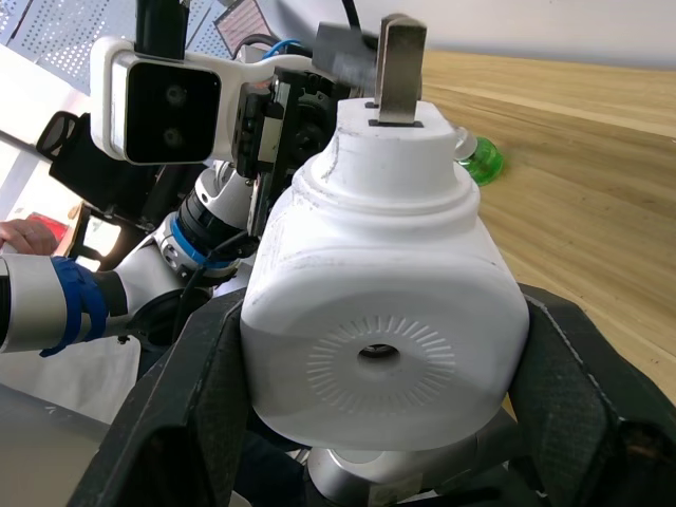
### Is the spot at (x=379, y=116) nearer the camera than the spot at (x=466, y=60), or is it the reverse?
the spot at (x=379, y=116)

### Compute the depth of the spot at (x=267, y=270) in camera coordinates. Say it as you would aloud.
seventy-five millimetres

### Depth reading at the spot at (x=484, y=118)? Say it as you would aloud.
four hundred eighty millimetres

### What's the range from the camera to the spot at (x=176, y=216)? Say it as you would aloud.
three hundred thirty-one millimetres

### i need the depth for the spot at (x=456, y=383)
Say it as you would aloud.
eighty-five millimetres

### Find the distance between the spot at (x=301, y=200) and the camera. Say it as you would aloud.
eighty-two millimetres

